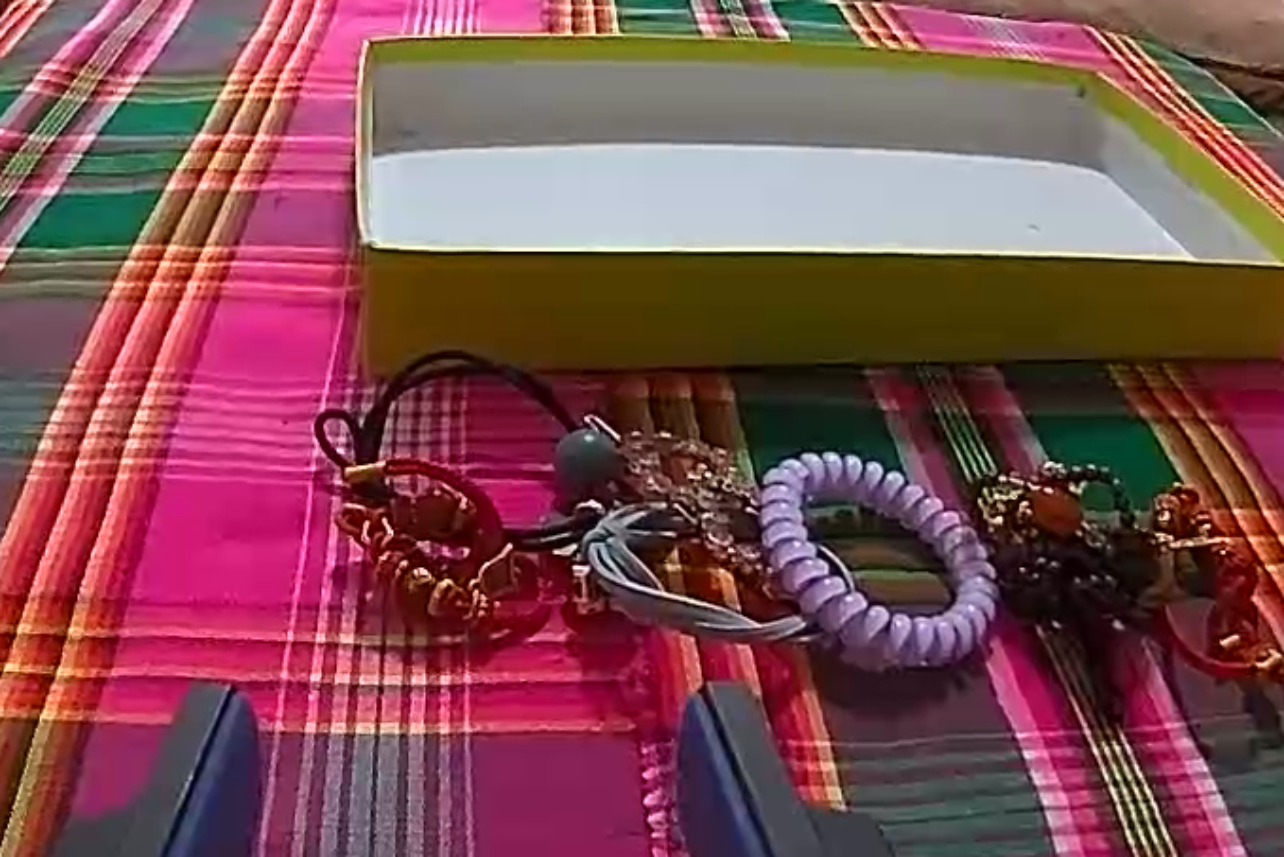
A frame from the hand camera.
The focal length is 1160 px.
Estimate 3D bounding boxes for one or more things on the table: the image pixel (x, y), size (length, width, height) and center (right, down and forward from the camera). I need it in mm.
purple coil hair tie: [870, 636]; [48, 48, 15]; [47, 26, 225] mm

